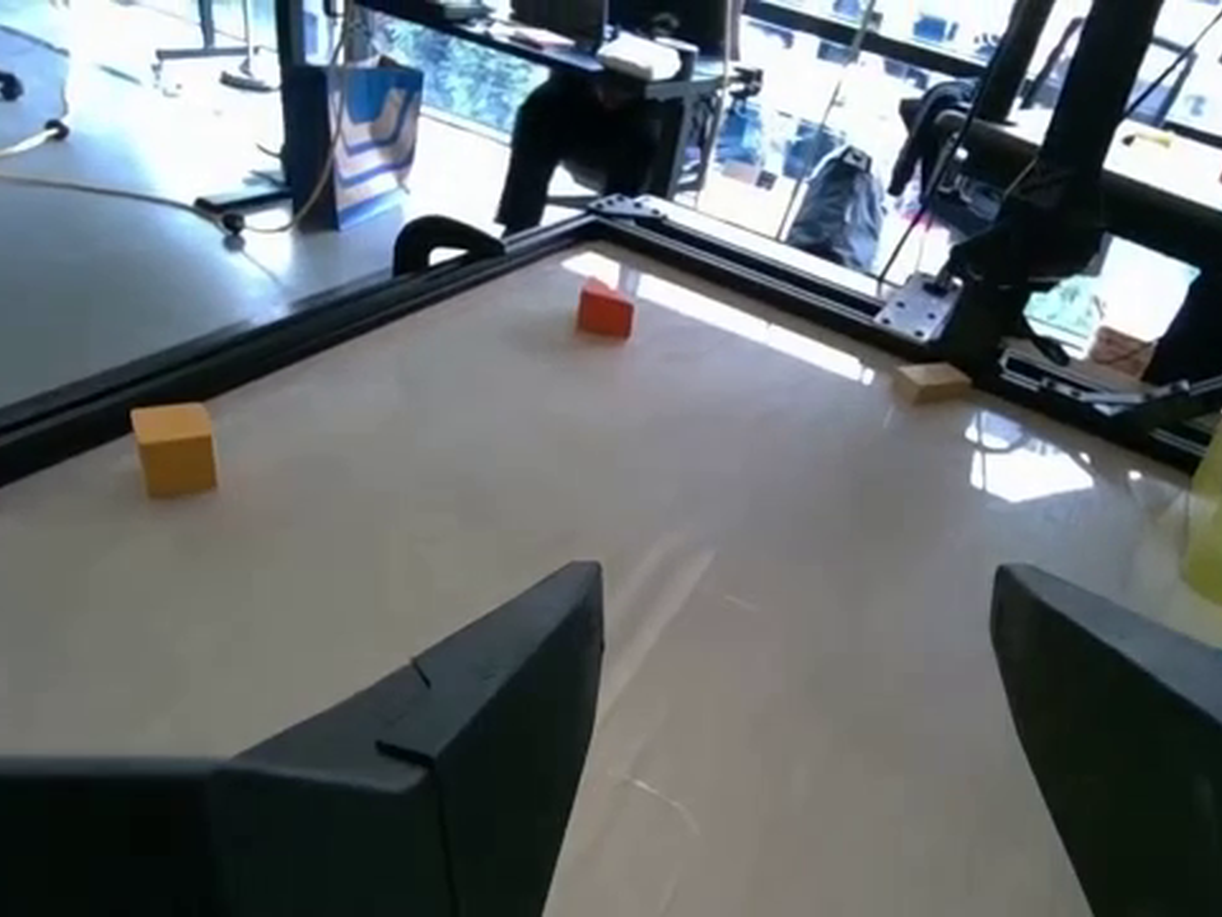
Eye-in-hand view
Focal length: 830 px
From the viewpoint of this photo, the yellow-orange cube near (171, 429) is 38 cm away.
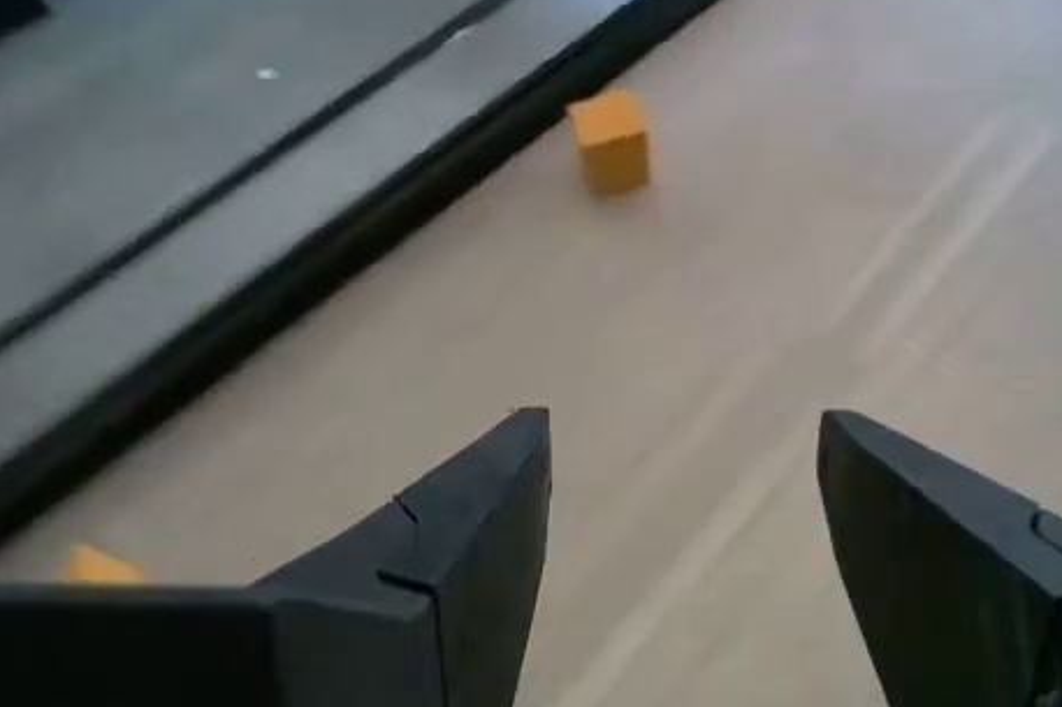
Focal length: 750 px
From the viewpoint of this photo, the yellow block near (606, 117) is 33 cm away.
